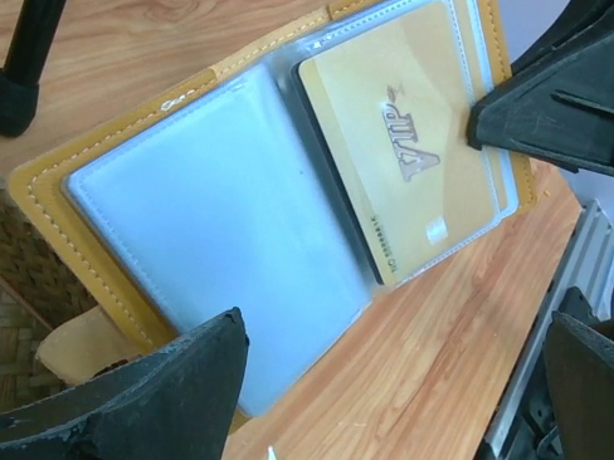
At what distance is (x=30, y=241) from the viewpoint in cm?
20.9

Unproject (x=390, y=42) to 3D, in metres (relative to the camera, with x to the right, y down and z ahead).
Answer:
(0.026, -0.058, 0.169)

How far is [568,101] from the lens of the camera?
194 mm

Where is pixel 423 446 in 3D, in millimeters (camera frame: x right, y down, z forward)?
(76, 143, 342)

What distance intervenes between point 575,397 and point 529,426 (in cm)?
34.9

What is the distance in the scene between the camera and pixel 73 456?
0.242 ft

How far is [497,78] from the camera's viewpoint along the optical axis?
0.623 feet

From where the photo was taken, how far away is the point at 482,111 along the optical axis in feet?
0.605

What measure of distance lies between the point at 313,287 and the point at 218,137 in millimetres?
57

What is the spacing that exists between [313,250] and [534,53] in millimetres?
116

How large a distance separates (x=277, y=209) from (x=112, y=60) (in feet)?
0.660

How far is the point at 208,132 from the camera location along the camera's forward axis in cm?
15.3

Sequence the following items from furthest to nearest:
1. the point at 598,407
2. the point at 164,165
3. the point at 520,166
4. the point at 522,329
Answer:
1. the point at 522,329
2. the point at 520,166
3. the point at 164,165
4. the point at 598,407

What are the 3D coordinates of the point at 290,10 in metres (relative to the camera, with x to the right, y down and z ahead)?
(-0.011, -0.170, 0.439)

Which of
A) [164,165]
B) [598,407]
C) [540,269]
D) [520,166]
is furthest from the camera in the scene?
[540,269]

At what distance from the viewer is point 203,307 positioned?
15.9 centimetres

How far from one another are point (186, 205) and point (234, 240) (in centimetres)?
1.7

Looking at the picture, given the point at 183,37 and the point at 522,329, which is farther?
the point at 522,329

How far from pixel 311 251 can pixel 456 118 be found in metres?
0.068

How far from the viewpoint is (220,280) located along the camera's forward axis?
0.161m

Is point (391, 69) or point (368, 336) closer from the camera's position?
point (391, 69)

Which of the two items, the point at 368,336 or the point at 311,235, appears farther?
the point at 368,336

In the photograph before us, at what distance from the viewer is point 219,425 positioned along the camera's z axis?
0.128m
